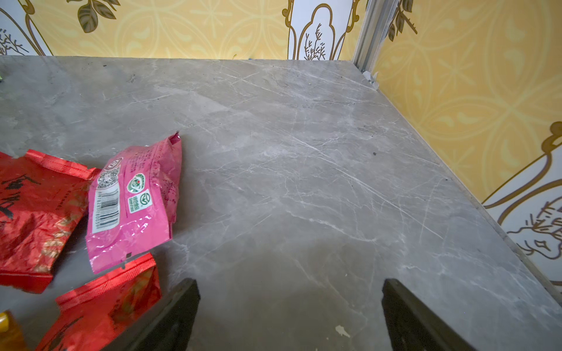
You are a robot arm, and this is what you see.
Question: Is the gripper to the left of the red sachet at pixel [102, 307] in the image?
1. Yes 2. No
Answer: 2

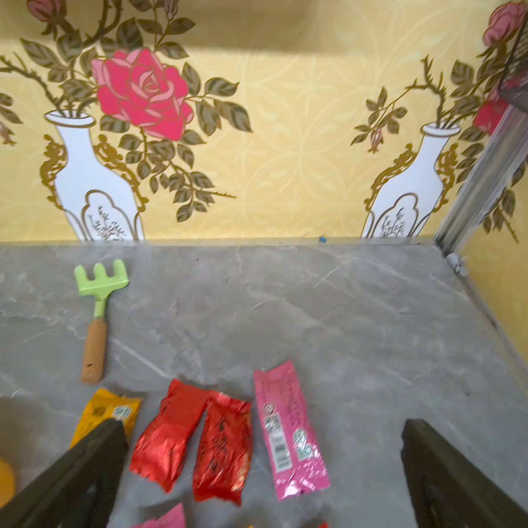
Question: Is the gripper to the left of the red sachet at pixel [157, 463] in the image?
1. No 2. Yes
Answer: 1

